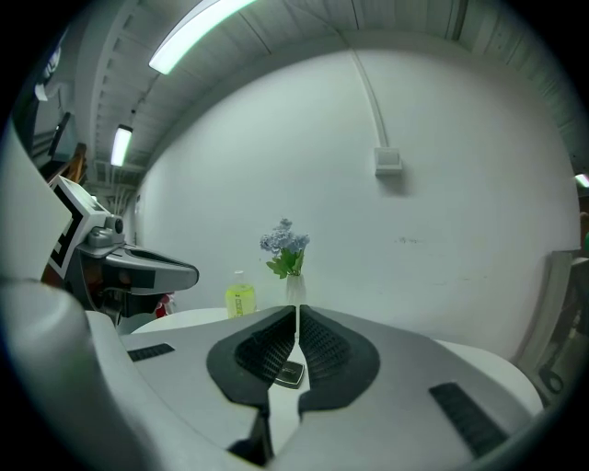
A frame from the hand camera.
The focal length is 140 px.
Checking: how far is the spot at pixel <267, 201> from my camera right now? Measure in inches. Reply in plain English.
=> The distance from the camera to the spot at pixel <267, 201> is 23.9 inches.
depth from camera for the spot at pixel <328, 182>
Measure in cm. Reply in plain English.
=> Seen from the camera, the spot at pixel <328, 182> lies at a depth of 50.1 centimetres.
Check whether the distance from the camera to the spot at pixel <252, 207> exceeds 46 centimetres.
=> Yes
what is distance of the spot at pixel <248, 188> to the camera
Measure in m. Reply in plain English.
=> The camera sees the spot at pixel <248, 188> at a depth of 0.648 metres.
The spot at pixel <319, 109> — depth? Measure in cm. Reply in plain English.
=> The z-distance from the camera to the spot at pixel <319, 109> is 49.5 centimetres.
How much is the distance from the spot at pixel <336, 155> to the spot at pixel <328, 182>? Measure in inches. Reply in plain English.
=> distance from the spot at pixel <336, 155> to the spot at pixel <328, 182> is roughly 4.5 inches
